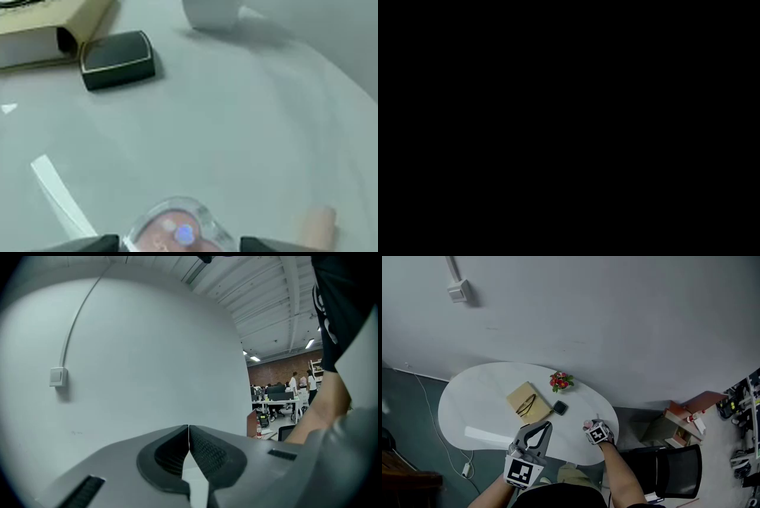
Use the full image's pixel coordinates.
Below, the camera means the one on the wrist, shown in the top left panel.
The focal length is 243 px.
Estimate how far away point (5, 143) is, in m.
0.17
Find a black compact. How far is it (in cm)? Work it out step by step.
Location: (118, 58)
Endpoints: (81, 67), (154, 53)
Span in the image = sqrt((154 - 81)^2 + (67 - 53)^2) = 74 px
Actual span ≈ 6.6 cm
Distance = focal length * actual span / span in the image = 243 * 6.6 / 74 = 21.7 cm
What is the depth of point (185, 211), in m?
0.12
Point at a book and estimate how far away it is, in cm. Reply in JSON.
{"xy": [31, 29], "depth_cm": 21.7}
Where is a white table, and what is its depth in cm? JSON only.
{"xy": [304, 102], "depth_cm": 18.8}
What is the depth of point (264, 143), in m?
0.16
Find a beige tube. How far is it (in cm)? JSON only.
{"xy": [317, 228], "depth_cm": 11.1}
